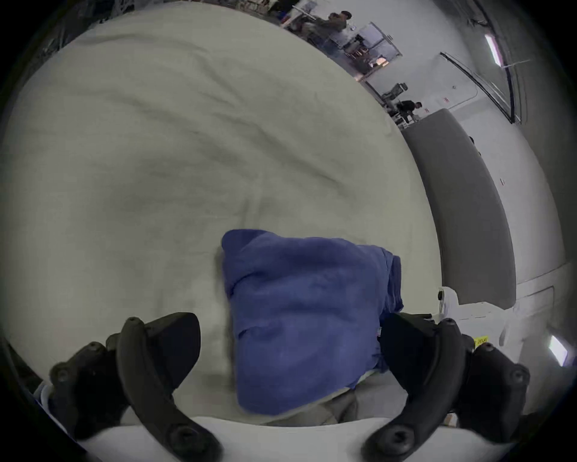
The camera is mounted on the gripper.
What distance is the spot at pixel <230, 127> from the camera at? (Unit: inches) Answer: 7
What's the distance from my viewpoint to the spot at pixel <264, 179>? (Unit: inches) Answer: 7
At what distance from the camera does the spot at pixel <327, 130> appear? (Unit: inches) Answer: 11
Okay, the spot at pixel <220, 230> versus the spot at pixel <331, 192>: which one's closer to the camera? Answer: spot at pixel <220, 230>
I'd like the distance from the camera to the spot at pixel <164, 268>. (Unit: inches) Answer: 4
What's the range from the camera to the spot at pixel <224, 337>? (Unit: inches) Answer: 5
